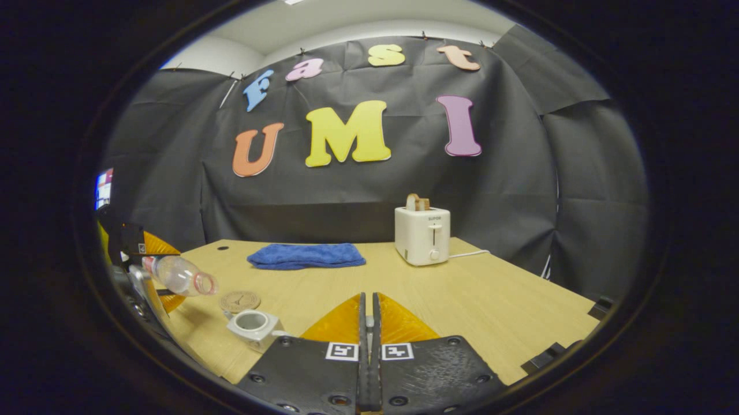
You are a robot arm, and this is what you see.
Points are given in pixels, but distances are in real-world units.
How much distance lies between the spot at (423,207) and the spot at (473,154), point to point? 376 millimetres
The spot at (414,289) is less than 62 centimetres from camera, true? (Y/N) Y
